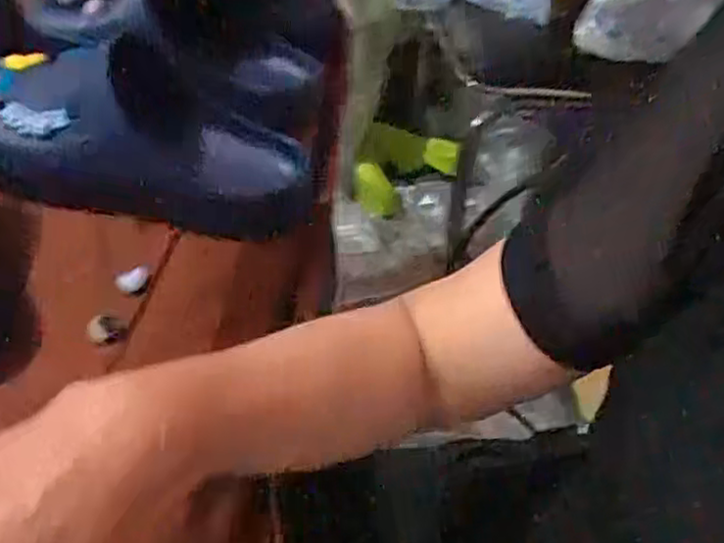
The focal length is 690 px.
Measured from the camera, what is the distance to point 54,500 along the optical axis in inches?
8.79

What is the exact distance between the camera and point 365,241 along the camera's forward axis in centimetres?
144.5

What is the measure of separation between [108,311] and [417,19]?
0.970 meters

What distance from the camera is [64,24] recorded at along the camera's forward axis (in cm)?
64.7

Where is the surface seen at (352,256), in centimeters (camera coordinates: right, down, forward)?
(-2.0, -3.0, 135.9)

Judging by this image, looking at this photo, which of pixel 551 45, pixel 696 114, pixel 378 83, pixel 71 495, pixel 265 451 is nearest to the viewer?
pixel 71 495

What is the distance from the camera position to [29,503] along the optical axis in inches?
8.67

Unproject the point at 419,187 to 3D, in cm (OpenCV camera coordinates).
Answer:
(11.9, -17.4, 145.5)

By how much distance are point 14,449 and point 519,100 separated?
99.3cm

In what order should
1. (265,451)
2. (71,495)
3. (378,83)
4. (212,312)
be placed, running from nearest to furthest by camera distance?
1. (71,495)
2. (265,451)
3. (212,312)
4. (378,83)

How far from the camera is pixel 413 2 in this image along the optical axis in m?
1.186

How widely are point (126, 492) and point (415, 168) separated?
4.410 feet

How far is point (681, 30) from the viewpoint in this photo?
107.3cm

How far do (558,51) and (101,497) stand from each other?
96.3 cm

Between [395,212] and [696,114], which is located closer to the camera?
[696,114]

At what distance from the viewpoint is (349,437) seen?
1.099 ft

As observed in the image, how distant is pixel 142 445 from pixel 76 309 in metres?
0.221

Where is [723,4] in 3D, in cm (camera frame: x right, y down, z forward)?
(53.7, -39.8, 106.9)

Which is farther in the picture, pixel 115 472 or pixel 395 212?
pixel 395 212

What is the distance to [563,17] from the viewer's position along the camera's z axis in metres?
0.978

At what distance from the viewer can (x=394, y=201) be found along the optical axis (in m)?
1.527

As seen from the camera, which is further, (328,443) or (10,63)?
(10,63)

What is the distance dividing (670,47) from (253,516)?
1.019m
